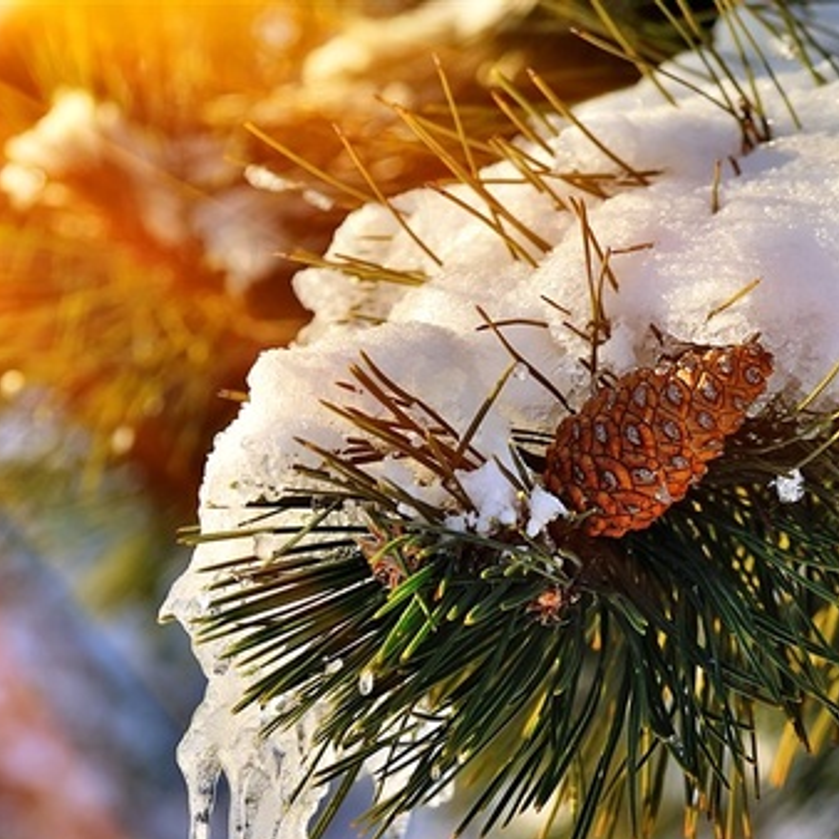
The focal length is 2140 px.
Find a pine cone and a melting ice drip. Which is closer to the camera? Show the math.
Pine cone: pixel (651, 435), depth ≈ 45.1 cm
Melting ice drip: pixel (266, 837), depth ≈ 50.4 cm
Comparison: 45.1 < 50.4
Closer to the camera: pine cone
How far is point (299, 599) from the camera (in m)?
0.462
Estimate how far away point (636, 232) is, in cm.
48.3
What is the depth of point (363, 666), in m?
0.460
